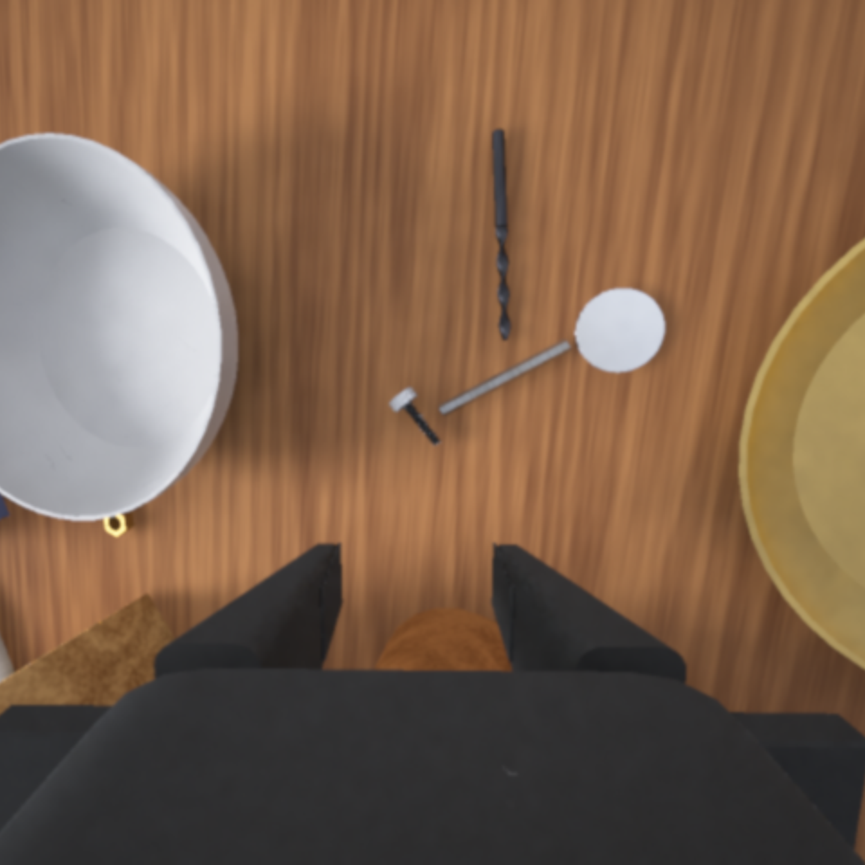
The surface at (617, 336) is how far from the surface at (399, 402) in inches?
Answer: 3 in
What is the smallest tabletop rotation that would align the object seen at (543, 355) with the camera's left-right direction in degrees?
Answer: 28 deg
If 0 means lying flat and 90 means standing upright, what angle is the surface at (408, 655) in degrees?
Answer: 90 deg
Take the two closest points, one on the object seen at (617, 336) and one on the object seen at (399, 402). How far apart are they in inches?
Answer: 2 in
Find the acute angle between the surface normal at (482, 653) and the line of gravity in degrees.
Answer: 90 deg
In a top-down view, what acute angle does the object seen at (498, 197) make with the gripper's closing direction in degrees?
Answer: 87 deg
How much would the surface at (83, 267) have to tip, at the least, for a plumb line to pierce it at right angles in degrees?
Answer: 0 deg
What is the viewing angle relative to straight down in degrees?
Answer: 13 deg
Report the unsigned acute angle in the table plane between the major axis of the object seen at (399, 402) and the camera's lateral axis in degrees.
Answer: 52 deg
